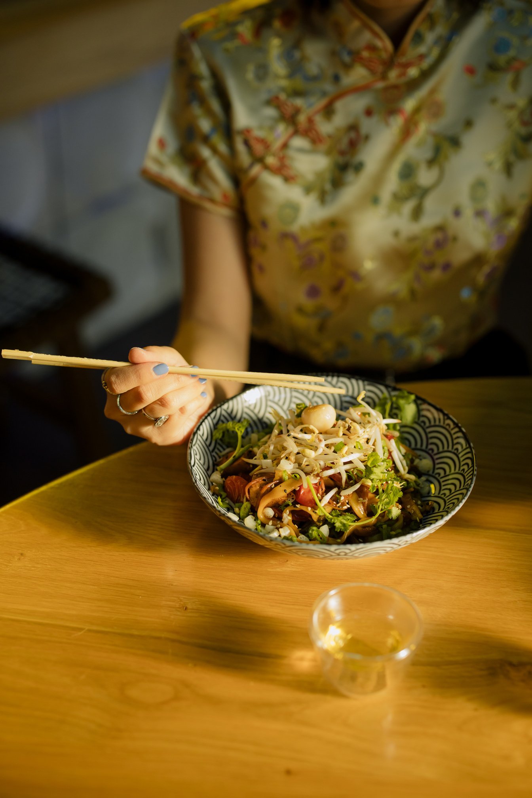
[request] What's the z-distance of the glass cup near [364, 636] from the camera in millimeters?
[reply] 632 mm.
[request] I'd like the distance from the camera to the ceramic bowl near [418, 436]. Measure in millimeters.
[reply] 799 mm.
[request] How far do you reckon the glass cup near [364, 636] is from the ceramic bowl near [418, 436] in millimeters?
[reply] 211 mm.
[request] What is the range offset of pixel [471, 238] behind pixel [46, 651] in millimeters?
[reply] 359 mm.
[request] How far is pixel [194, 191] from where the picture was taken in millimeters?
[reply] 988 mm.
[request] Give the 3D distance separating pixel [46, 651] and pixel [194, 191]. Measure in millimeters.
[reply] 499 mm.
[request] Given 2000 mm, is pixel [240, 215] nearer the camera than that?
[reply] Yes.
